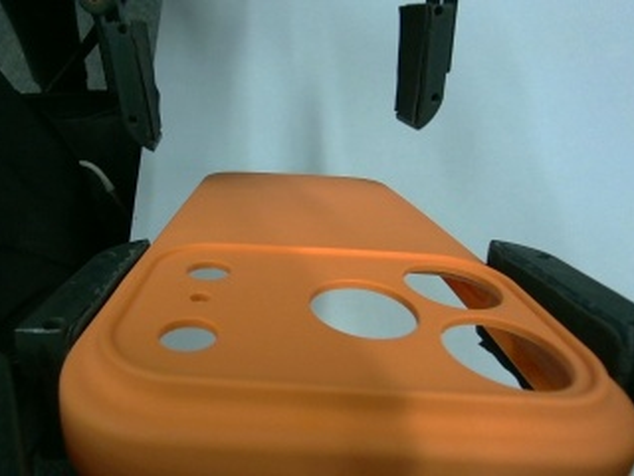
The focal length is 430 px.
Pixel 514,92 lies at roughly 30.3 cm from the camera.
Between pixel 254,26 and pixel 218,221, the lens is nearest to pixel 218,221.
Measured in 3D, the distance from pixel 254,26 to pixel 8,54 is 115.4 cm.
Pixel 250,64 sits 28.5 cm from the camera.
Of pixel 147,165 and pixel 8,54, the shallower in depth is pixel 147,165.
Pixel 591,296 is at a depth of 7.1 cm.
